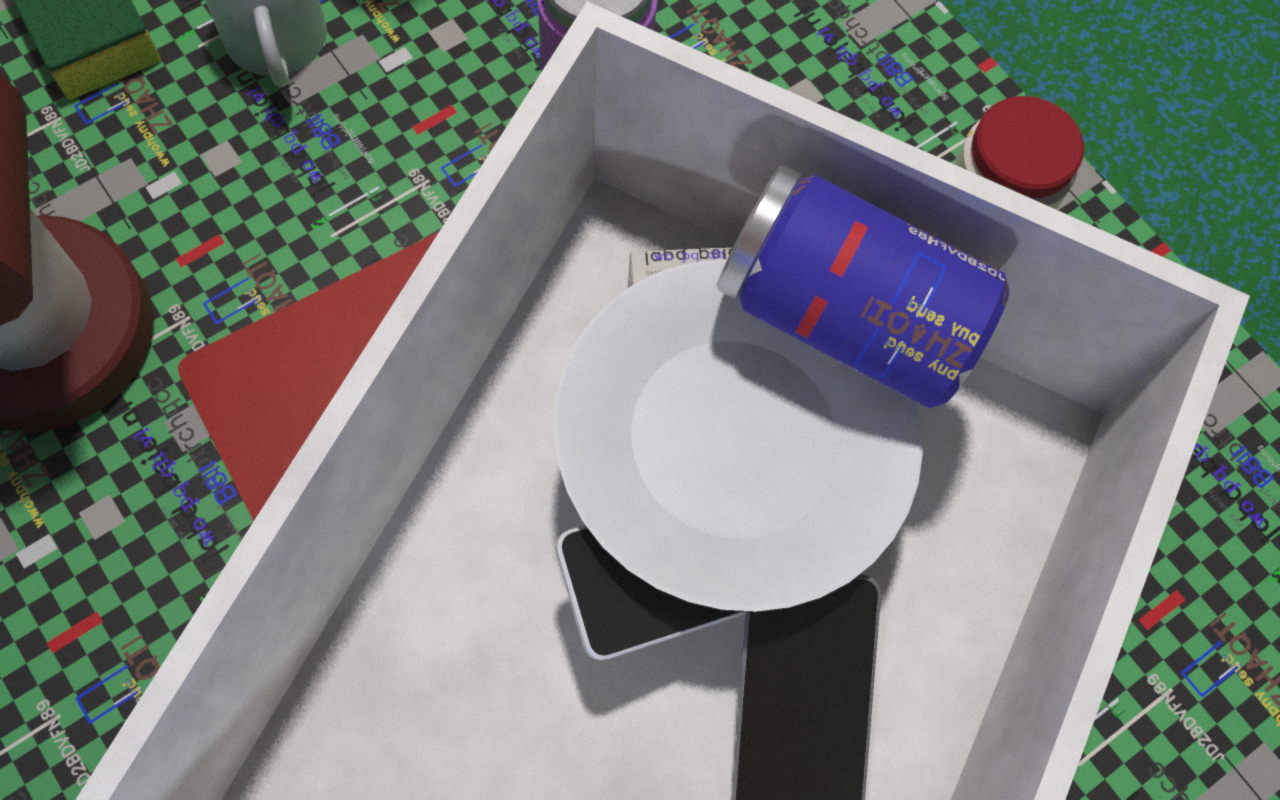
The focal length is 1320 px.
For the log: distance between the point at column 1039, row 495 and the plate at column 729, row 448? No need to be exact.

0.22 m

the camera and the point at column 1093, row 455 less than 1 m apart? Answer yes or no.

Yes

From the camera, how far is the point at column 873, row 249? No need to be exact.

0.70 m

Next: depth of the mug at column 270, row 30 minus depth of the jar at column 864, row 287. No need to be exact.

0.16 m

How far apart, point to point, are the mug at column 270, row 30 and the jar at column 864, row 287? No need to be exact.

0.43 m

What's the distance to the plate at column 729, row 448 from the camera position? No need to be exact.

0.76 m

How far is the point at column 762, row 536 from the point at column 1104, row 770? No need to be exact.

0.25 m

